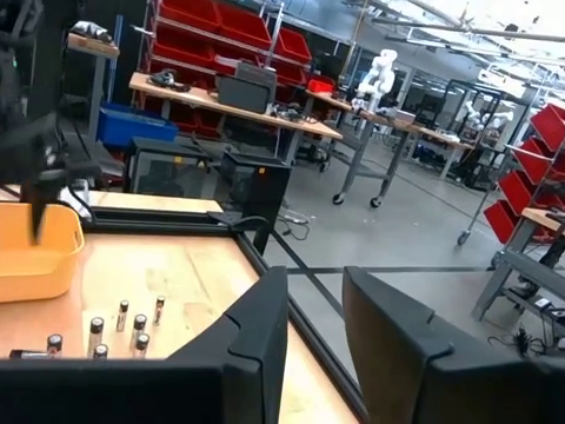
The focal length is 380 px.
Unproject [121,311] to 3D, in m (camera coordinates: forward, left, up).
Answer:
(0.498, 0.213, -0.132)

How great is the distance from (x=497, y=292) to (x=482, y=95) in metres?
3.679

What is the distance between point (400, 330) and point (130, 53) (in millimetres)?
3850

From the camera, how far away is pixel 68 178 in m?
0.411

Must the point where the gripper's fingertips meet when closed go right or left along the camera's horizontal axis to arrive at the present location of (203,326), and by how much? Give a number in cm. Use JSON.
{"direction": "left", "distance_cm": 12.2}

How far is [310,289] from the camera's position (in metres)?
2.355

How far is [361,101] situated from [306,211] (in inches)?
46.00

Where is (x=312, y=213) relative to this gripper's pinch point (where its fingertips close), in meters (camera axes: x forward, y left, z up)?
(3.411, -0.268, 0.003)

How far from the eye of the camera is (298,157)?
4991 millimetres

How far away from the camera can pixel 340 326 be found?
209.5cm

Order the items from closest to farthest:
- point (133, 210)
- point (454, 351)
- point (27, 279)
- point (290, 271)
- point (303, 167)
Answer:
point (454, 351) < point (27, 279) < point (133, 210) < point (290, 271) < point (303, 167)

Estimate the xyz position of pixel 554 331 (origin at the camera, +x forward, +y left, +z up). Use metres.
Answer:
(2.510, -1.816, -0.796)

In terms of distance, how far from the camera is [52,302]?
492 mm

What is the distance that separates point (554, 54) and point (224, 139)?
4.215 metres

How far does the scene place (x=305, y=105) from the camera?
380.9 cm

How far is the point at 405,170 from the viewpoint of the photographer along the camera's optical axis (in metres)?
6.179

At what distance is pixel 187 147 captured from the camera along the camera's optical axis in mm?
2519

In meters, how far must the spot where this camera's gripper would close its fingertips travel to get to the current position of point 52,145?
0.370

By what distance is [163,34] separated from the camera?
3.384 meters

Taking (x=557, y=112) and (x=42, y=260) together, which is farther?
(x=557, y=112)

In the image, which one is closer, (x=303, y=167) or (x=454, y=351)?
(x=454, y=351)

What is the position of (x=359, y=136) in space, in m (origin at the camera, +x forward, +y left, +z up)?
(3.729, -0.756, 0.744)

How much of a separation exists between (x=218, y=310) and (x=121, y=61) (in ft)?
11.193

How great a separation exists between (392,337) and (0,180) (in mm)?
394

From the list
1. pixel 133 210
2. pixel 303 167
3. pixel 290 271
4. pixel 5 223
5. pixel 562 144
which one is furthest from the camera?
pixel 303 167

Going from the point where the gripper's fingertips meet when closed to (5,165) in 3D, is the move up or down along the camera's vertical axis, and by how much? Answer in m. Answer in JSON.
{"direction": "up", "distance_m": 0.061}
